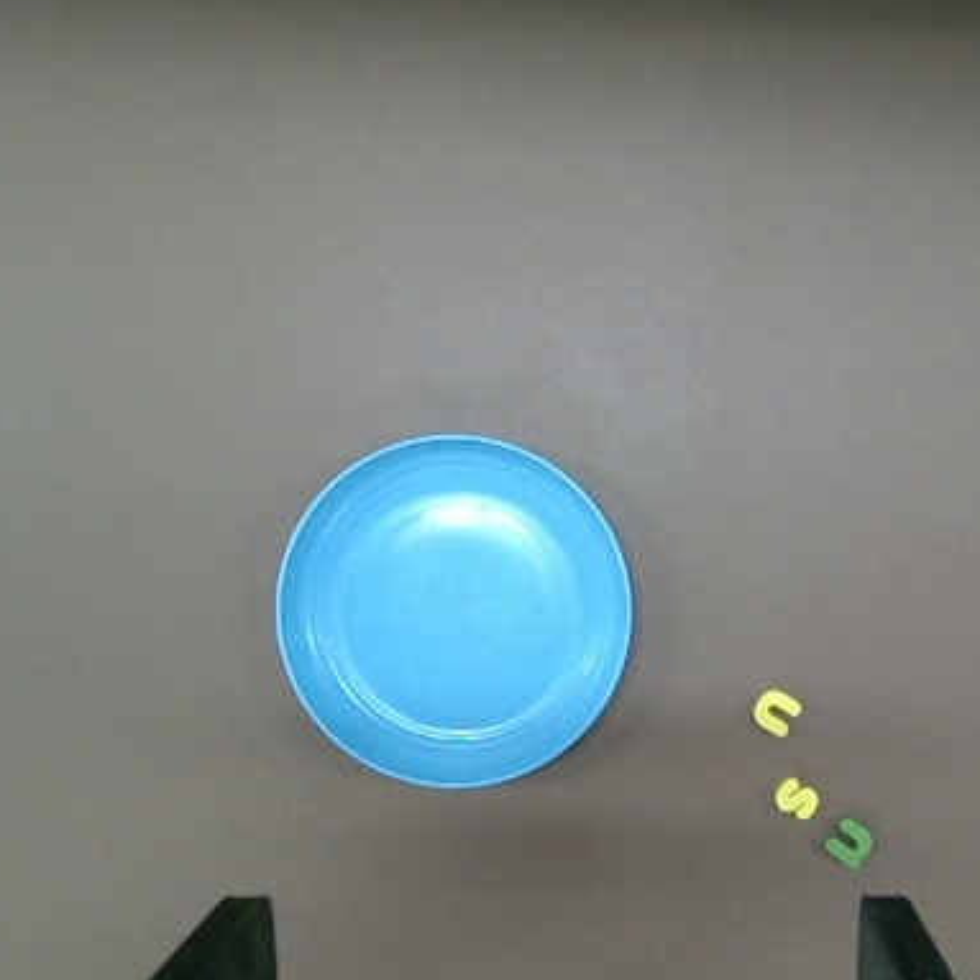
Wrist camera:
the blue plate span across (cm):
20
